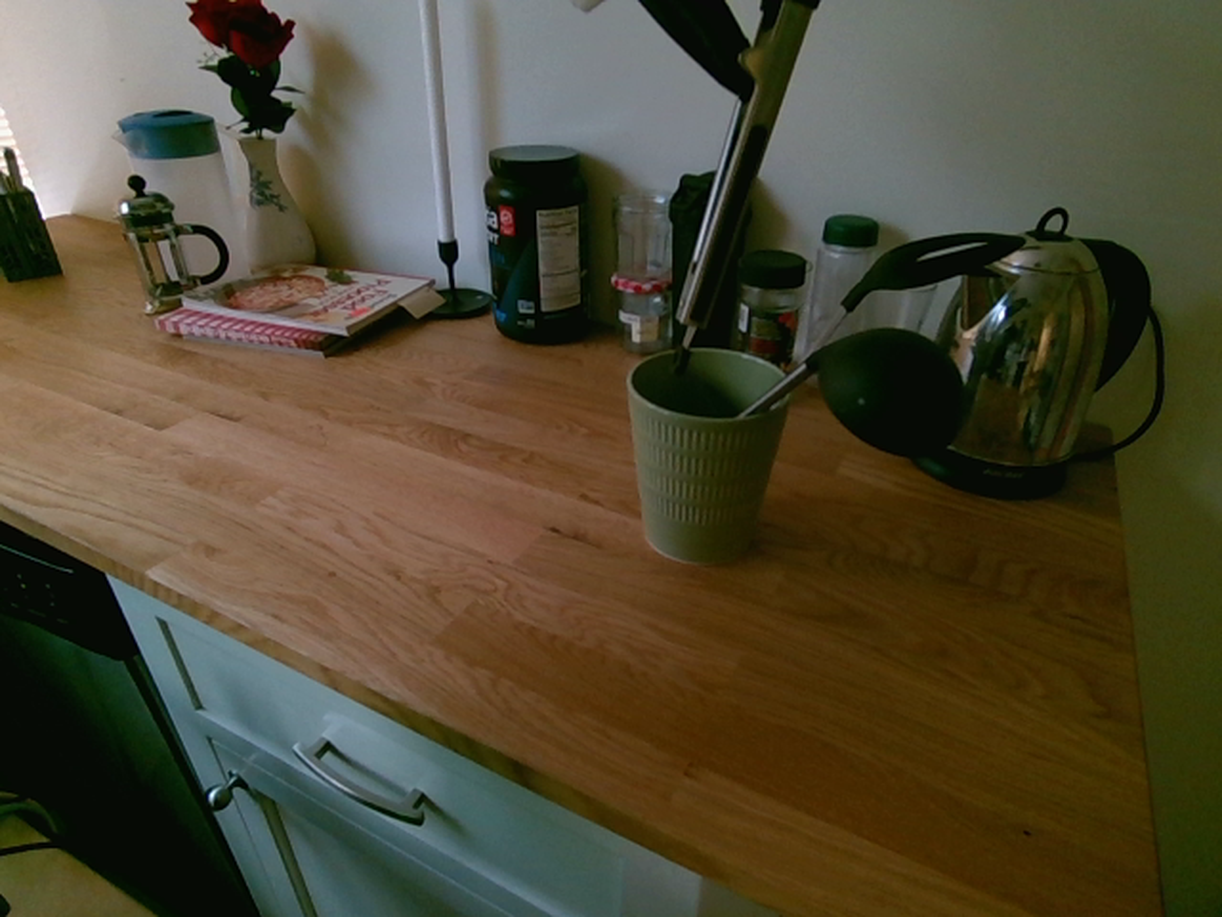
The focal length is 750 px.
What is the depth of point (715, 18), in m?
0.450
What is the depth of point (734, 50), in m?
0.463
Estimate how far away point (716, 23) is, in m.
0.452
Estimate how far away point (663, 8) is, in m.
0.457
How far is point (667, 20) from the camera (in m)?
0.466
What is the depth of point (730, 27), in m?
0.457
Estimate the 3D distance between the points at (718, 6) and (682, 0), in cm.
2.5
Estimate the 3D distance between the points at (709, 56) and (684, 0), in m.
0.038
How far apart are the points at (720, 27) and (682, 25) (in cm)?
2.3
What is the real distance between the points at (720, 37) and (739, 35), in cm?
1.4
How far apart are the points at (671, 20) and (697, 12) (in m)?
0.024
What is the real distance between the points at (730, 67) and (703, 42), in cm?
2.2
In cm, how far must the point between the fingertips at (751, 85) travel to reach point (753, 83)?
0.8
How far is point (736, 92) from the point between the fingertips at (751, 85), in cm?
1.2
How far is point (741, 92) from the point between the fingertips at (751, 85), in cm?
1.3
